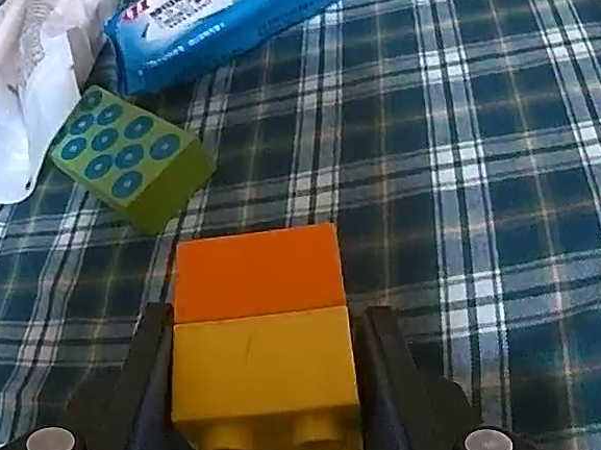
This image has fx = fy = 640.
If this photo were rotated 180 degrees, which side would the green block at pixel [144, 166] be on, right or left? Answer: right
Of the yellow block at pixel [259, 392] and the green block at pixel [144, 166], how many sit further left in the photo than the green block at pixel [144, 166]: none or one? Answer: none
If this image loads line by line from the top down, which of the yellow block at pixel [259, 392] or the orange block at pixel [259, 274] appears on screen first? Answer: the orange block
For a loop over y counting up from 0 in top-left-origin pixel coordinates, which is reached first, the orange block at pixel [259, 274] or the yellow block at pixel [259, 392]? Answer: the orange block
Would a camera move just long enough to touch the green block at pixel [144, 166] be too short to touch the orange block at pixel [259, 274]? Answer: no
